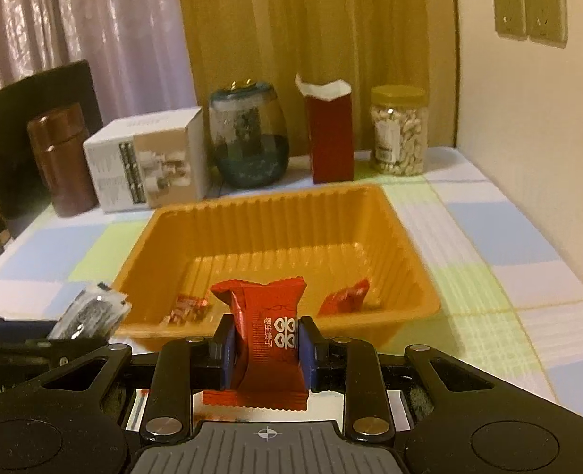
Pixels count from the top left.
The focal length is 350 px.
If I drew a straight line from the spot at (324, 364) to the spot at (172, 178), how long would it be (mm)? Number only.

492

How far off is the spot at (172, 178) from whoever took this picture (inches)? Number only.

20.7

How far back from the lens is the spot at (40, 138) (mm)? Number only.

486

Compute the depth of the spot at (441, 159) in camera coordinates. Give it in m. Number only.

0.617

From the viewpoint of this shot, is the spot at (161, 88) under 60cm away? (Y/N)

N

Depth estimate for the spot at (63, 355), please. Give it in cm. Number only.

13.0

